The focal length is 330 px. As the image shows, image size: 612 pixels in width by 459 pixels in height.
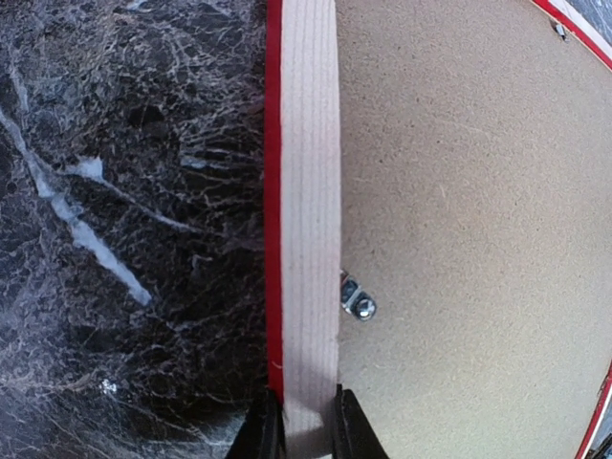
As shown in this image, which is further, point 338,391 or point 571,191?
point 571,191

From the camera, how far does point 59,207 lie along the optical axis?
0.076m

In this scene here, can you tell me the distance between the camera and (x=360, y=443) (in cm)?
6.2

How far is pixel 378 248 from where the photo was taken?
0.100 m

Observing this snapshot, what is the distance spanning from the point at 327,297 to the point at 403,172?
0.049 meters

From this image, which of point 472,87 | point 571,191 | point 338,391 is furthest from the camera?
point 571,191

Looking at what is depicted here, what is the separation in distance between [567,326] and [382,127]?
15.2 cm

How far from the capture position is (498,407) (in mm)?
123

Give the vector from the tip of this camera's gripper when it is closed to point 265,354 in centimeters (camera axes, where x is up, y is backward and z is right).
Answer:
(1.5, -0.6, -1.3)

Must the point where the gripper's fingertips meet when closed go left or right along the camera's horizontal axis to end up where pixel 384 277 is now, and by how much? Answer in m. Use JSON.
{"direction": "right", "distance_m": 0.025}

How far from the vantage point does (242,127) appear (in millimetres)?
91

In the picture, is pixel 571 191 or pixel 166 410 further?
pixel 571 191

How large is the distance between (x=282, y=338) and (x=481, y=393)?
10.7cm

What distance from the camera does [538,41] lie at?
4.47 inches

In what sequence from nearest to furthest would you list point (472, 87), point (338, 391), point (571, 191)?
point (338, 391) → point (472, 87) → point (571, 191)

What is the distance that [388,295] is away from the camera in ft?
0.333

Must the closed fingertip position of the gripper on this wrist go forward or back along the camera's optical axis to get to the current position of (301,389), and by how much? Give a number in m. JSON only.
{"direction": "back", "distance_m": 0.017}

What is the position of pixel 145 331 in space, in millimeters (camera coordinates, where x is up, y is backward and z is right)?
(-30, -87, -45)

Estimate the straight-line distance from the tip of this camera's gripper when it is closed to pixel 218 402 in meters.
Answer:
0.029

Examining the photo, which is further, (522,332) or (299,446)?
(522,332)

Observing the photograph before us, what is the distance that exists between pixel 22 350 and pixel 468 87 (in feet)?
0.587

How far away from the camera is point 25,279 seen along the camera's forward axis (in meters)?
0.074

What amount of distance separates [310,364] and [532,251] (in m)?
0.114

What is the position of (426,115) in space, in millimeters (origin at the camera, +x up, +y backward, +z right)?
(39, -101, 44)

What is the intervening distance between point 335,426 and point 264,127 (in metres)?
0.082

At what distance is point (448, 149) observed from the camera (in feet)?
0.342

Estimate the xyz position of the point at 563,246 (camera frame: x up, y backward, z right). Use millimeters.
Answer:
(-8, -128, 134)
